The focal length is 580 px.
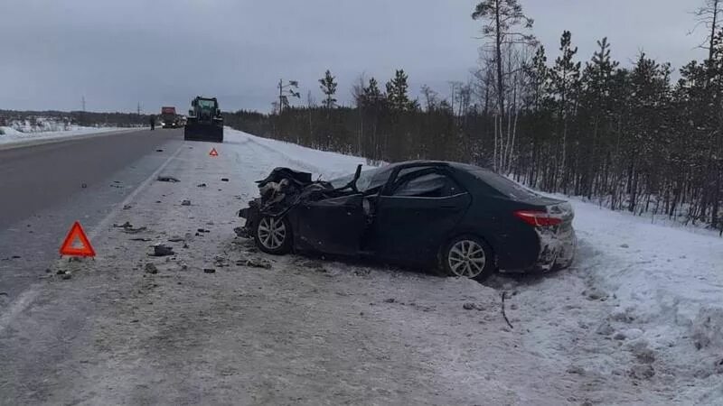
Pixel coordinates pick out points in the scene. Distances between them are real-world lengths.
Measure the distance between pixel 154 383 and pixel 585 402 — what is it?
280 centimetres

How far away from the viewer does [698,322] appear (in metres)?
4.59

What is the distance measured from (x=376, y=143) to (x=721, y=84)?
940 inches

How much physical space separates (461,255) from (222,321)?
9.62 ft

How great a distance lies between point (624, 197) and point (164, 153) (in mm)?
22523

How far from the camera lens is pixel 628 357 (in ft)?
14.8

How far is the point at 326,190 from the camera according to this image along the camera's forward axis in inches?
295

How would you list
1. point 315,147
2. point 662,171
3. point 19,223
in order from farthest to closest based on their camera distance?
point 315,147
point 662,171
point 19,223

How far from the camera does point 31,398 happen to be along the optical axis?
341cm

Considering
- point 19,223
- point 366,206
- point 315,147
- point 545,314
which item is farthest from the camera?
point 315,147

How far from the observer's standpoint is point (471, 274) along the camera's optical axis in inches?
260

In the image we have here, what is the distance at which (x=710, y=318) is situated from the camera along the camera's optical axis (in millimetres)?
4547

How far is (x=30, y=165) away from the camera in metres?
18.1

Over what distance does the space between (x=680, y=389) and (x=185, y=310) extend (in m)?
3.95

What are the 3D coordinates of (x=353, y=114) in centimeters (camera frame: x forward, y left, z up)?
(4956, 66, 763)

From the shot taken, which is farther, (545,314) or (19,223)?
(19,223)

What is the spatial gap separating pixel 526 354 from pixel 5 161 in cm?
1959

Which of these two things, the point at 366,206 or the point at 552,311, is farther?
the point at 366,206

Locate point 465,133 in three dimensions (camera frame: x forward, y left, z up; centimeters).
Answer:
(4103, -741, 491)

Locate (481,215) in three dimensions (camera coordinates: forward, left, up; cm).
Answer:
(661, -137, -14)

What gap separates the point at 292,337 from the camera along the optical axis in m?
4.68

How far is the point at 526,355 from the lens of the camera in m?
4.59

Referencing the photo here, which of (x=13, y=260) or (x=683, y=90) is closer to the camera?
(x=13, y=260)
